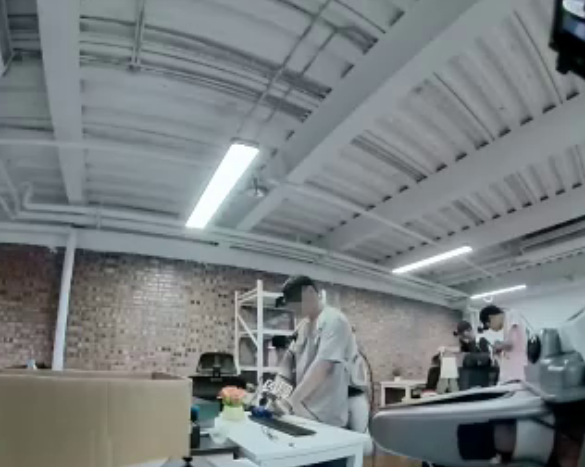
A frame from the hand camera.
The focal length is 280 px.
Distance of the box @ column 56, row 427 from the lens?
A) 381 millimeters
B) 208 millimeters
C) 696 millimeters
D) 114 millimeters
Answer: B
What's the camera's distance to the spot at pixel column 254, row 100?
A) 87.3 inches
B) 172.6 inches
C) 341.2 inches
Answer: A
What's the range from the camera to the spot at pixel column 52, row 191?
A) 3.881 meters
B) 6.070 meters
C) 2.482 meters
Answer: C
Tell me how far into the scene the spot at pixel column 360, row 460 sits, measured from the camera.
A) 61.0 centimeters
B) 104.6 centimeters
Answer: B
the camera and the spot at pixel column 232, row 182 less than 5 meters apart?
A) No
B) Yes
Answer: B
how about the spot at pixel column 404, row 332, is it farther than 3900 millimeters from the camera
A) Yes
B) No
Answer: A
